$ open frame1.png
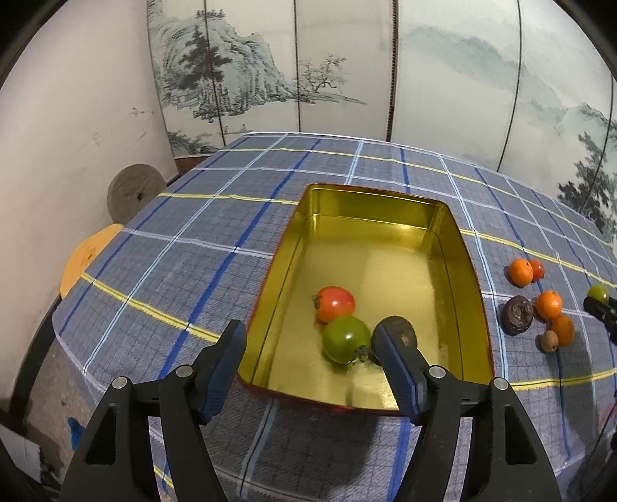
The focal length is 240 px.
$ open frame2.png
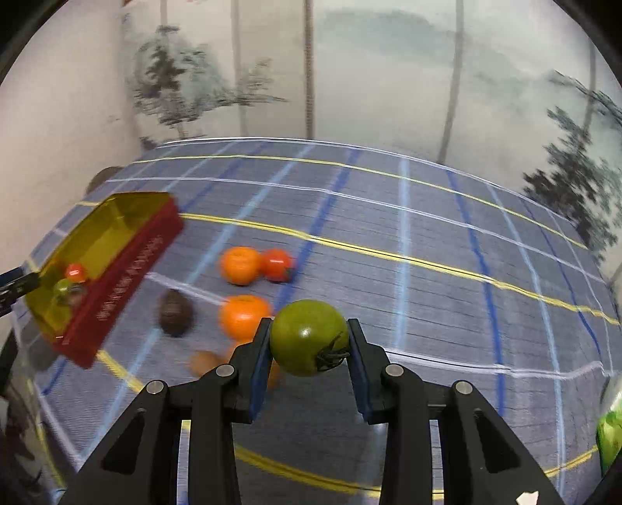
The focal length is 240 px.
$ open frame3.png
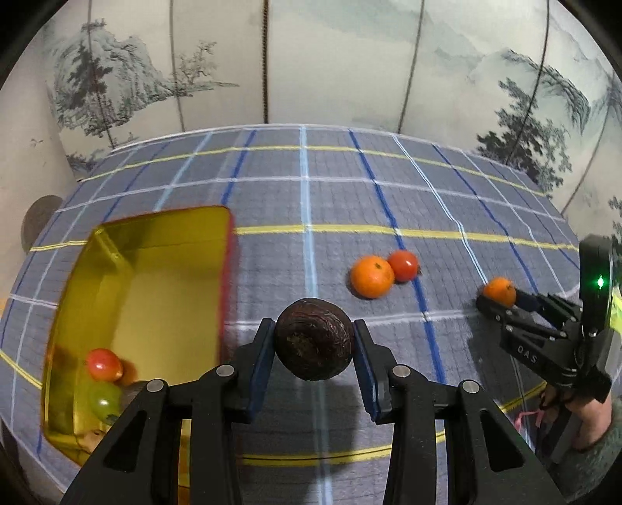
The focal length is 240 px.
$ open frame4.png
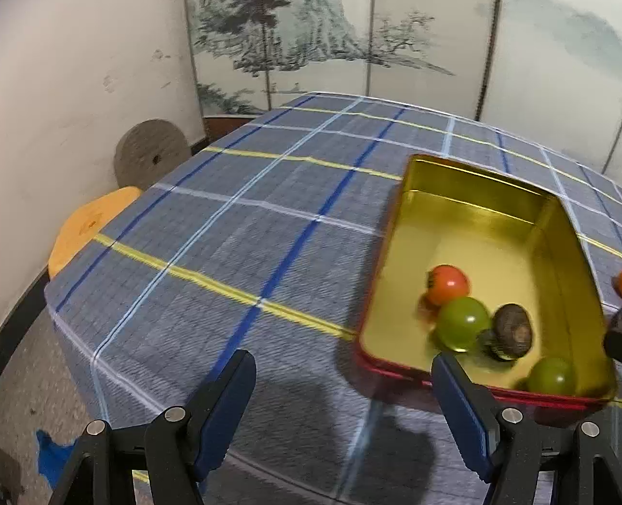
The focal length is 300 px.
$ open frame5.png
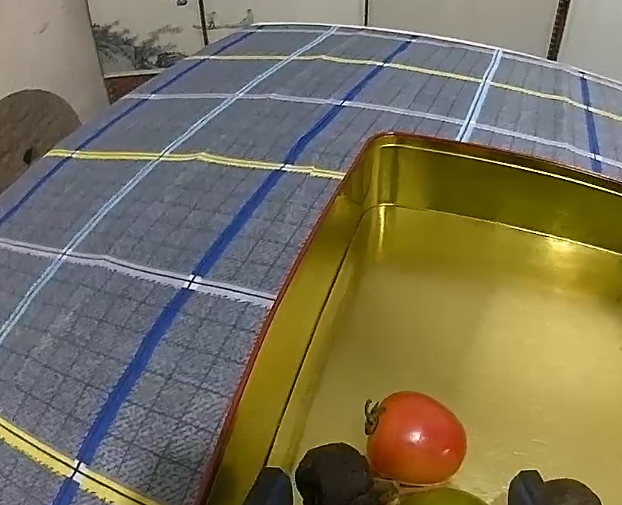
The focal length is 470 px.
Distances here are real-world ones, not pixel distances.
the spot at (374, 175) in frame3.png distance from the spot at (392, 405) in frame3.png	34cm.
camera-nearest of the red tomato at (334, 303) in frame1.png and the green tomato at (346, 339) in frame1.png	The green tomato.
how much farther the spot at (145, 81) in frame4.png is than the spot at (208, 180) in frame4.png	83cm.
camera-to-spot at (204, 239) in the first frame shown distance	29cm.
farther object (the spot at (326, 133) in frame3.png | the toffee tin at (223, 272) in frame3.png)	The spot at (326, 133) in frame3.png.
